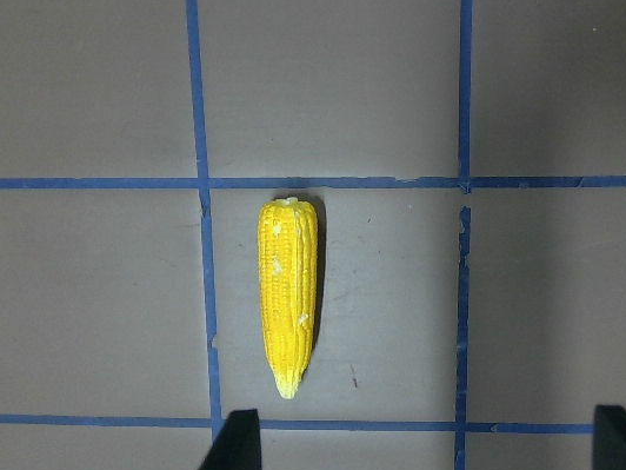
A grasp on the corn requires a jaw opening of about 5 cm.
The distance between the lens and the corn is 48 cm.
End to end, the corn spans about 19 cm.
